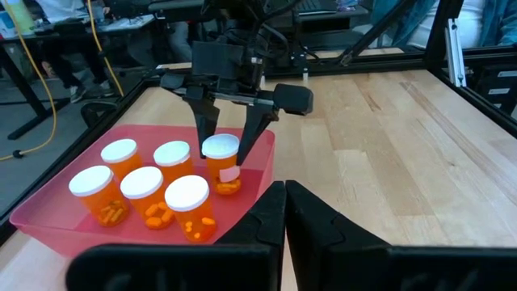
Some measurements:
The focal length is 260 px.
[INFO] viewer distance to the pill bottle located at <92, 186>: 0.30 meters
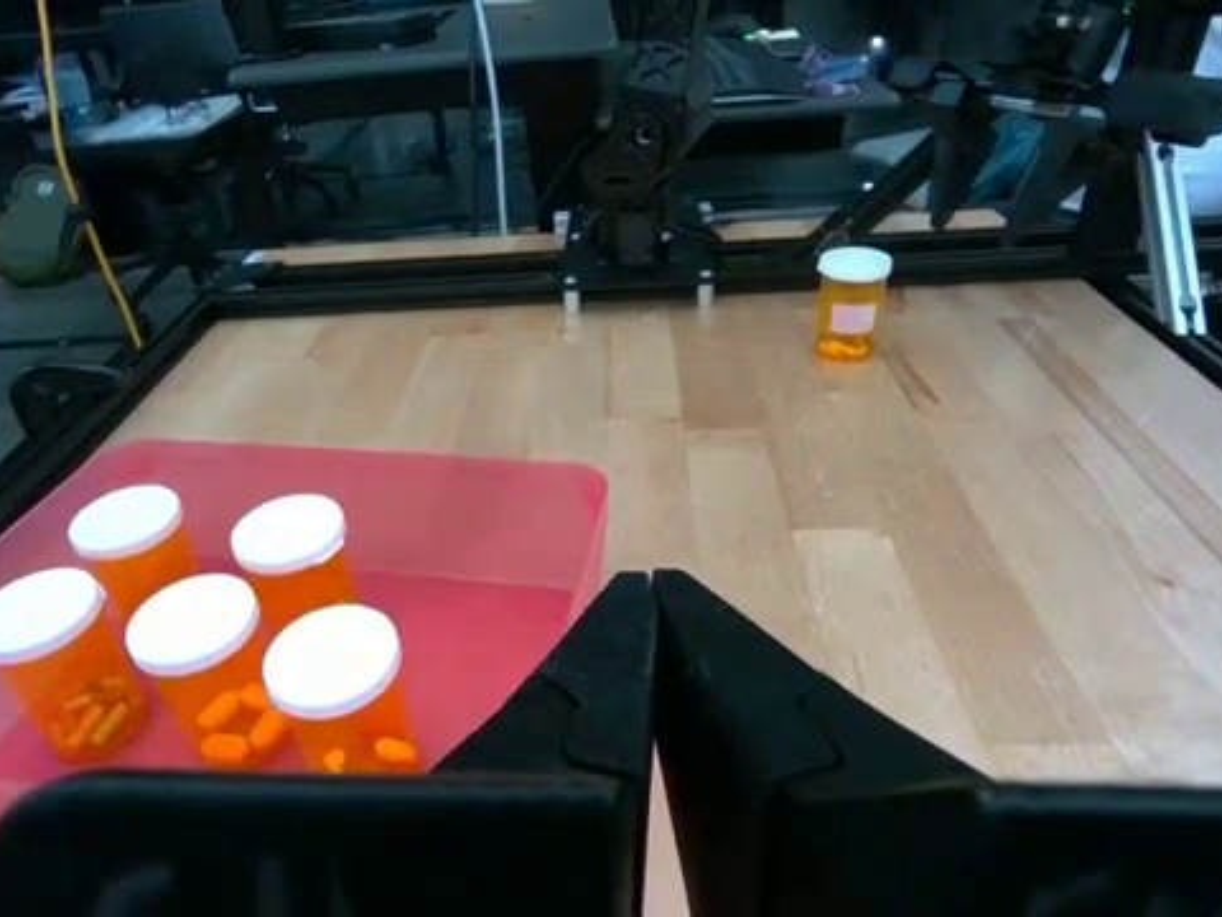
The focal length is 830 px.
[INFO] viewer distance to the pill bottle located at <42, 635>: 0.30 meters
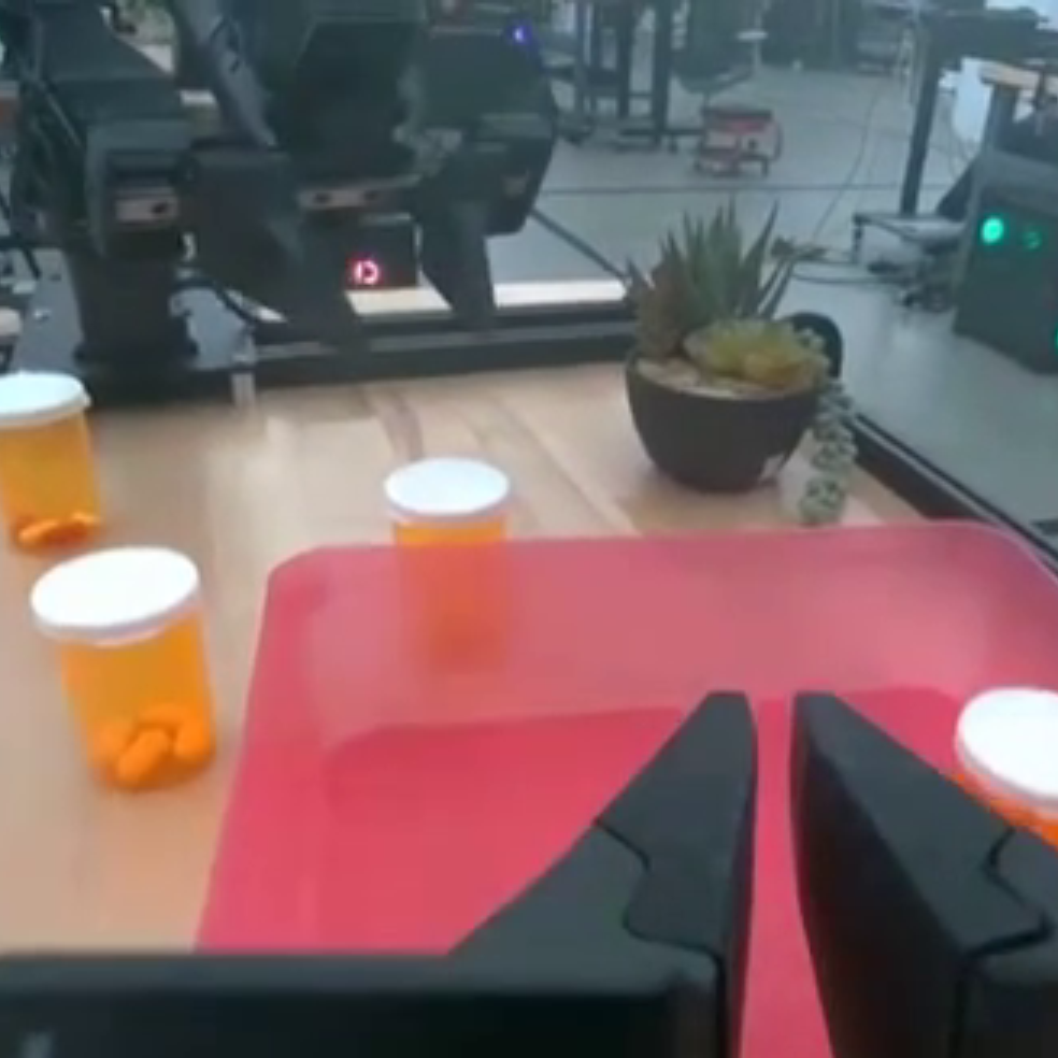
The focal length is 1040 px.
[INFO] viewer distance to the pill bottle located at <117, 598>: 0.30 meters
